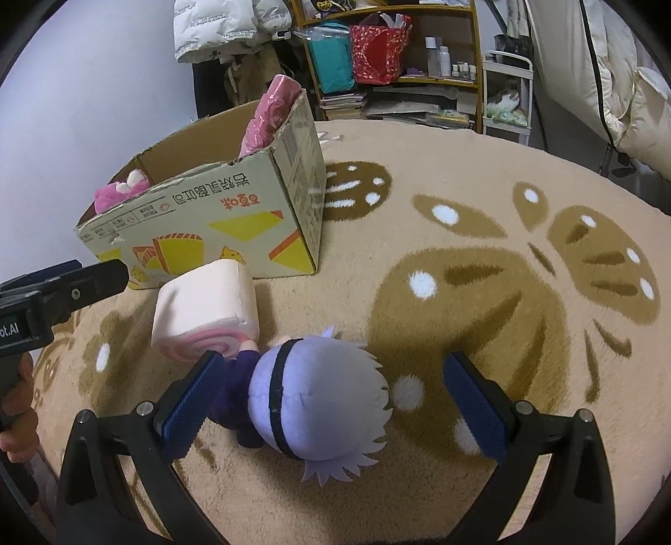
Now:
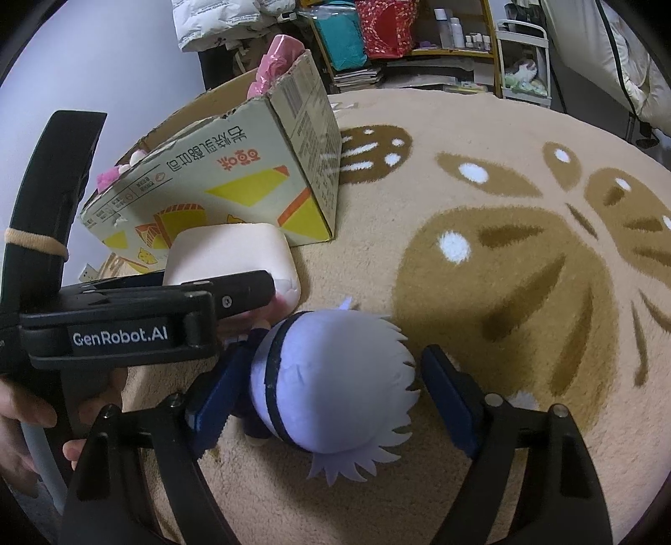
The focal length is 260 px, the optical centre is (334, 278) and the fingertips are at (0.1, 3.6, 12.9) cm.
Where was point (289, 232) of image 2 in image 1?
[278, 265]
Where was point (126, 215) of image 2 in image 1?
[125, 235]
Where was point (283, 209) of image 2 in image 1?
[274, 246]
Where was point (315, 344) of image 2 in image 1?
[313, 373]
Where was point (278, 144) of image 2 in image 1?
[276, 192]
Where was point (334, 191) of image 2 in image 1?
[318, 227]
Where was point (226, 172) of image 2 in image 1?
[227, 210]
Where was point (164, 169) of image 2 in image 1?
[169, 201]
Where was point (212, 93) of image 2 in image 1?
[210, 120]
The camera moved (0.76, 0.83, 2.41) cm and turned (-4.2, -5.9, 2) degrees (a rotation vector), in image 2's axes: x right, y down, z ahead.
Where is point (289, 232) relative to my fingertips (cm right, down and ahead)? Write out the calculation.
In image 1: (278, 265)
Lens distortion: small
Without the rotation = (278, 265) rotated by (4.2, 5.9, -2) degrees = (305, 248)
Disparity in x = 305 − 289 = 16 px
Pixels from centre = 305 − 334 = -29 px
Depth = (focal length × move right − pixels from centre × move ahead) / disparity = (260 × 0.76 − (-29) × 2.41) / 16 = (197.6 − (-69.89)) / 16 = 267.49 / 16 = 16.7 cm
Right of the camera = (x − centre x) × depth / focal length = (289 − 334) × 16.7 / 260 = -2.9 cm
Down from the camera = (y − centre y) × depth / focal length = (232 − 278) × 16.7 / 260 = -3.0 cm
Offset = (right, down, depth) − fingertips = (-2.9, -3.0, 16.7) − (0.1, 3.6, 12.9) = (-3.0, -6.6, 3.8) cm
Would closing now pinch that exact spot? no
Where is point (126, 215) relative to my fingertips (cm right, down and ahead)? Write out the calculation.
In image 1: (125, 235)
Lens distortion: too large to triangulate
Depth ≈ 15.4 cm
Right of the camera ≈ -16.7 cm
Down from the camera ≈ -5.0 cm
Offset = (right, down, depth) − fingertips = (-16.7, -5.0, 15.4) − (0.1, 3.6, 12.9) = (-16.8, -8.6, 2.5) cm
Would closing now pinch that exact spot? no
